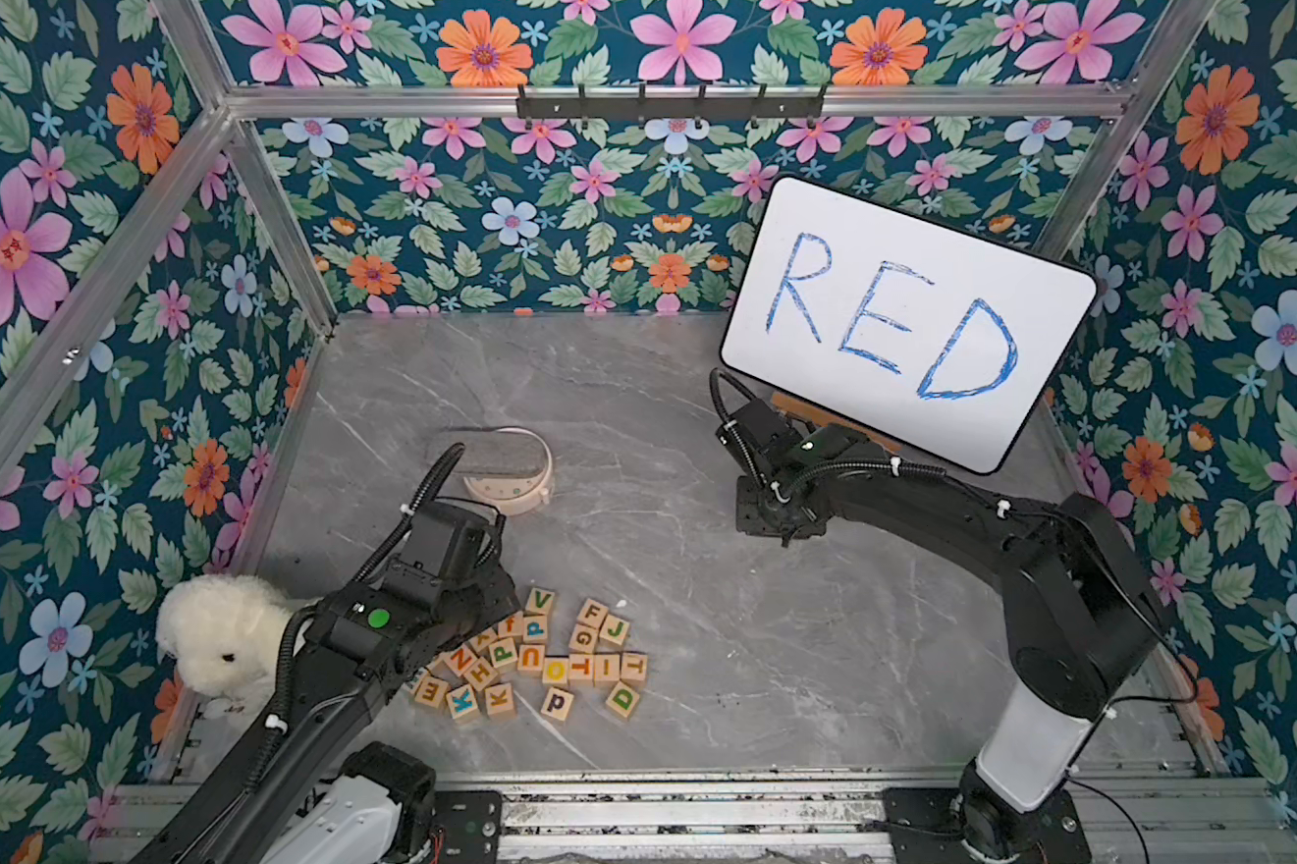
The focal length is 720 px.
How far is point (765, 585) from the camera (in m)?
0.931
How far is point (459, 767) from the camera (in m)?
0.800
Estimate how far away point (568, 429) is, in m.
1.084
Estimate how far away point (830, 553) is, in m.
0.961
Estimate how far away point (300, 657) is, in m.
0.520
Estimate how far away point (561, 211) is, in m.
1.105
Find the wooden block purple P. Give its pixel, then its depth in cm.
(557, 705), 81.0 cm
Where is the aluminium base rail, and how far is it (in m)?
(601, 827), 0.765 m
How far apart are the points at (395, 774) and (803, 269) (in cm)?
75.6
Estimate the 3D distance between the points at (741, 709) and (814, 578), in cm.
19.4
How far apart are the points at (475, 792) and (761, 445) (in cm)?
48.4
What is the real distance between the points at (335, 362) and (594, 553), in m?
0.555
